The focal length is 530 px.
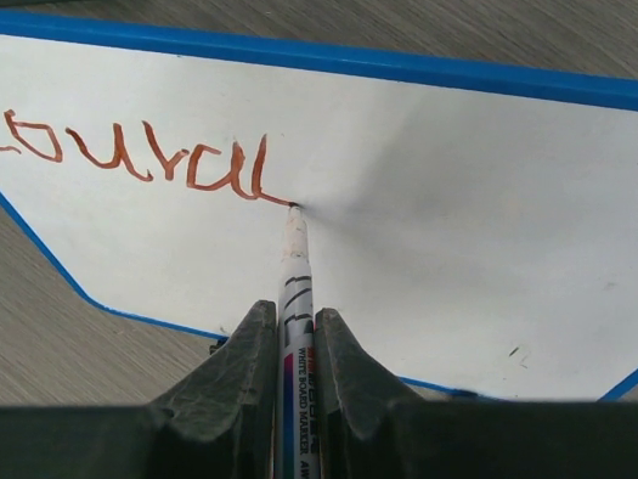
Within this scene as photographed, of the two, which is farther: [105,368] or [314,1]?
[105,368]

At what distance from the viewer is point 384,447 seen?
4.0 centimetres

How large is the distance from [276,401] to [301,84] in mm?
85

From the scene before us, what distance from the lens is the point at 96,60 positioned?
15.5 cm

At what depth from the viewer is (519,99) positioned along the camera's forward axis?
133 mm

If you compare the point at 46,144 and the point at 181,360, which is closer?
the point at 46,144

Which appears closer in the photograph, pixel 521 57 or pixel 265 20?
pixel 521 57

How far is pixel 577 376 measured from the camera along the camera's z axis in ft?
0.782

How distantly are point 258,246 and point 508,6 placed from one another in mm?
196

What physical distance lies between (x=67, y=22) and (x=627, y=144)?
15.5 cm

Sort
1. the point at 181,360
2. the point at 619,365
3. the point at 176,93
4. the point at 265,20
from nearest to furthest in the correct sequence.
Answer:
the point at 176,93 → the point at 619,365 → the point at 265,20 → the point at 181,360

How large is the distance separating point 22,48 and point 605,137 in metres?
0.168

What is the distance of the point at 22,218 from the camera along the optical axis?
0.253m

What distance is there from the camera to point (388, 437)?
3.9 centimetres

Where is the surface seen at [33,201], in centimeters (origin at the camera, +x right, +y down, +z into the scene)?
(-13.0, -1.7, 23.6)

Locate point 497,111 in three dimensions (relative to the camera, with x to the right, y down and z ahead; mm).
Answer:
(46, -33, 138)

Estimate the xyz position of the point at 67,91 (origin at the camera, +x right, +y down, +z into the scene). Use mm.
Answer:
(-82, -48, 169)

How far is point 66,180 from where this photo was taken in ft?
0.705

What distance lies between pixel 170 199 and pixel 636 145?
0.158m

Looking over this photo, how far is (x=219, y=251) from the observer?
23.2 cm

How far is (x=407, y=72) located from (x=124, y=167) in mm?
115

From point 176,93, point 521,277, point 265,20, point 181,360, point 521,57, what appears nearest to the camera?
point 176,93

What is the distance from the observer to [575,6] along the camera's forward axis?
286 mm
